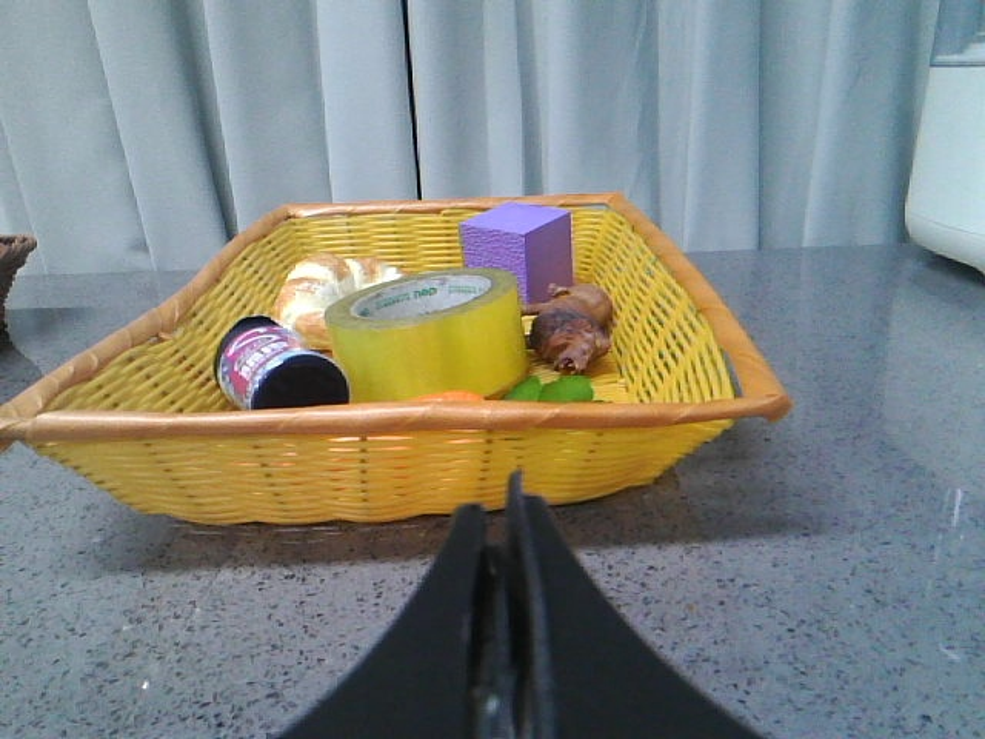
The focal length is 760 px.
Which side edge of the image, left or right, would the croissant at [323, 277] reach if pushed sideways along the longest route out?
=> right
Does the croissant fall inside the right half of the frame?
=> no
